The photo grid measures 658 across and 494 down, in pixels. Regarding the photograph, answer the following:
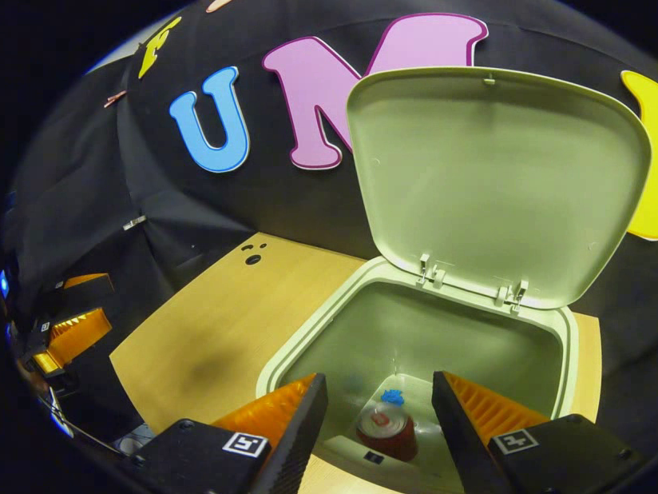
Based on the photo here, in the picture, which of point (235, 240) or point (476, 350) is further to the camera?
point (235, 240)

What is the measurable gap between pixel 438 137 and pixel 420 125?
0.014m

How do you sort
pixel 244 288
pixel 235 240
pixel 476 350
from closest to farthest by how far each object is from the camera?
1. pixel 476 350
2. pixel 244 288
3. pixel 235 240

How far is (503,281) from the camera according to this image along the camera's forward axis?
0.170 metres

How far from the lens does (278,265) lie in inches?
30.27

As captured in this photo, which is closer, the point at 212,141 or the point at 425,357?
the point at 425,357

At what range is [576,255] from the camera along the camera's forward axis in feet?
0.358

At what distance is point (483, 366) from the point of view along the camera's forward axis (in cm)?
24.7

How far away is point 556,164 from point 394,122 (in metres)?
0.102

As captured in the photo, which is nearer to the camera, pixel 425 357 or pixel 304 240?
pixel 425 357

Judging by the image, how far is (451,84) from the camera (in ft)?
0.336

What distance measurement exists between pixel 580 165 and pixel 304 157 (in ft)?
1.451

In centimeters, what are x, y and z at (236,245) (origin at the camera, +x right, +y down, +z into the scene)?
(-37.4, -1.2, 99.8)

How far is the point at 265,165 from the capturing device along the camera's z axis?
53.8 cm

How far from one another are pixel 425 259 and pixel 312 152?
1.083 ft

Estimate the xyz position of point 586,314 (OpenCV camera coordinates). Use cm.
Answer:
(56.3, 15.6, 33.5)

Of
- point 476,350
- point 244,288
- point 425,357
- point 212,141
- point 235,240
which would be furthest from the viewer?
point 235,240

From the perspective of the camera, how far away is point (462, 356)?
10.55 inches

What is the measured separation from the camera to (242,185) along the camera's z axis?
658mm

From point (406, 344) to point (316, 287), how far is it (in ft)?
1.160

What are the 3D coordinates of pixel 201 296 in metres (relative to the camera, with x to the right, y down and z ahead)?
(-0.396, 0.155, 0.708)

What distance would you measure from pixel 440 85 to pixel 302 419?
20.2 centimetres

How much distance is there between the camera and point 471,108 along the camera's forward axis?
4.19 inches
